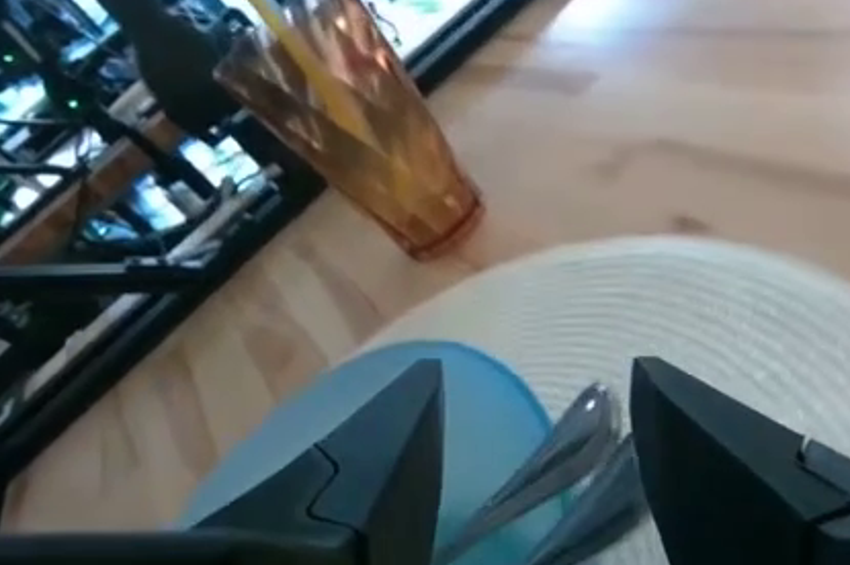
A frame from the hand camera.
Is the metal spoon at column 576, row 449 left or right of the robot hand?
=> right
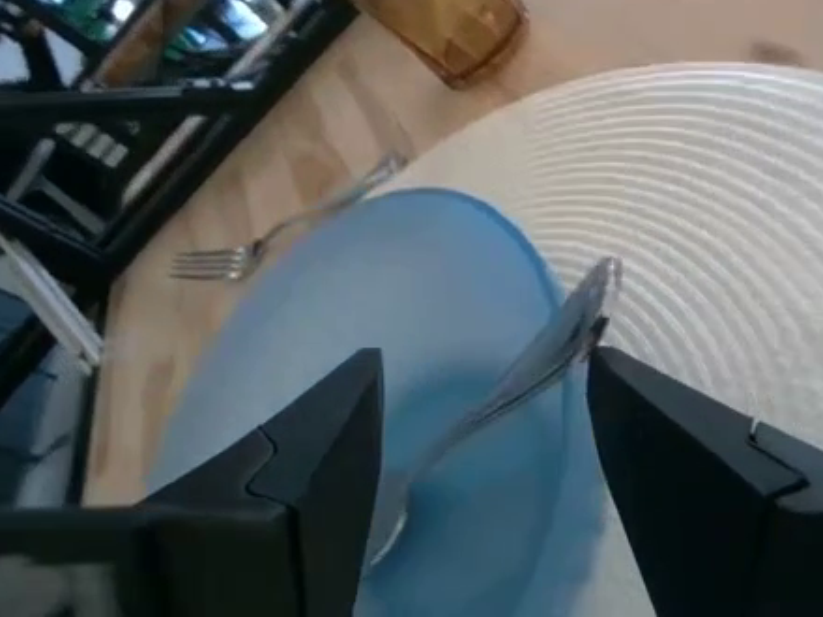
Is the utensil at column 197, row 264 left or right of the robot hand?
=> left
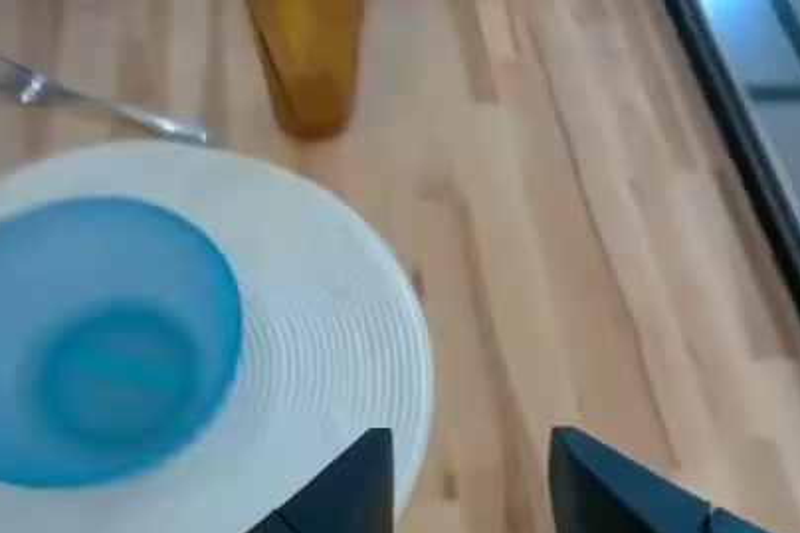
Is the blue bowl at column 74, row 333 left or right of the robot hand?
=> left
